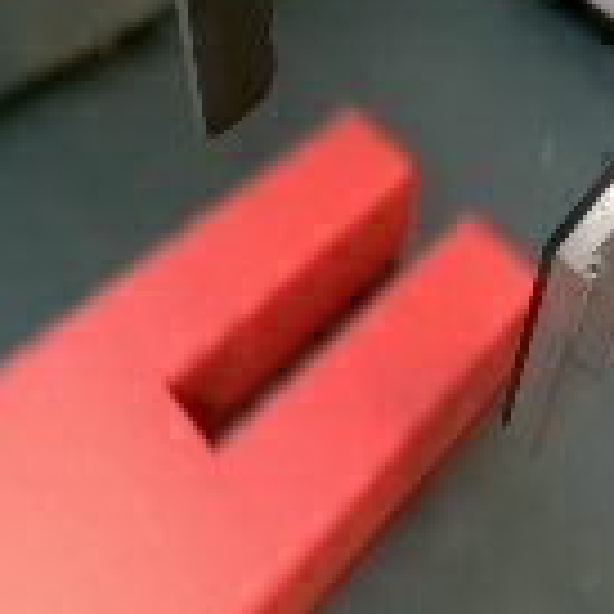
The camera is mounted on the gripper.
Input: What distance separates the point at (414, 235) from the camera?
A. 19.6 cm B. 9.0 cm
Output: A. 19.6 cm
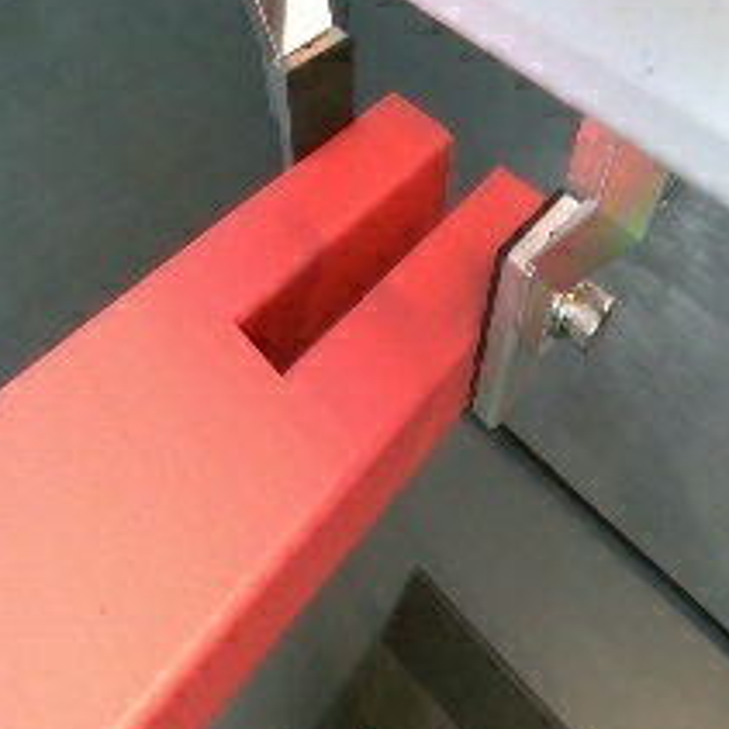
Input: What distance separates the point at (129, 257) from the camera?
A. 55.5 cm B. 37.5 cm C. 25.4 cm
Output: B. 37.5 cm
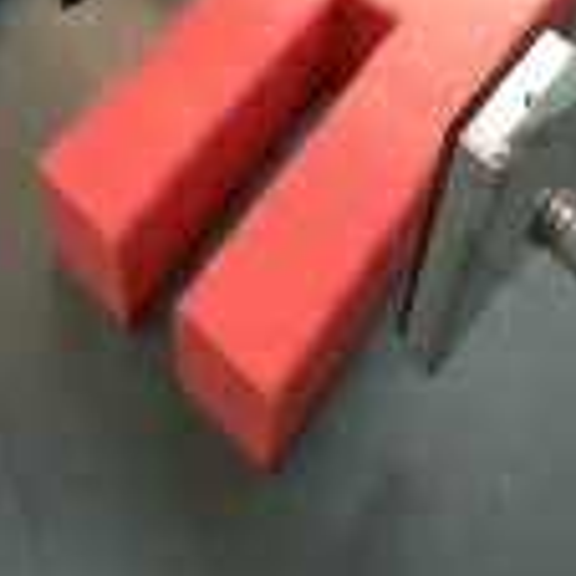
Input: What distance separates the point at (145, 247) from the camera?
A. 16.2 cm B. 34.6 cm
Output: A. 16.2 cm
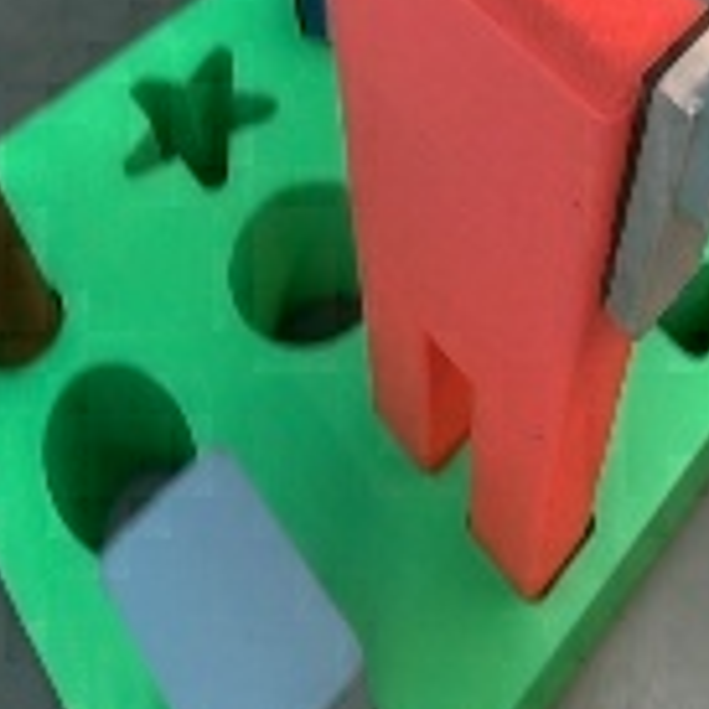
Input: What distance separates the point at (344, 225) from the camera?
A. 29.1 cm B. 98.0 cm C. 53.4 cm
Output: A. 29.1 cm
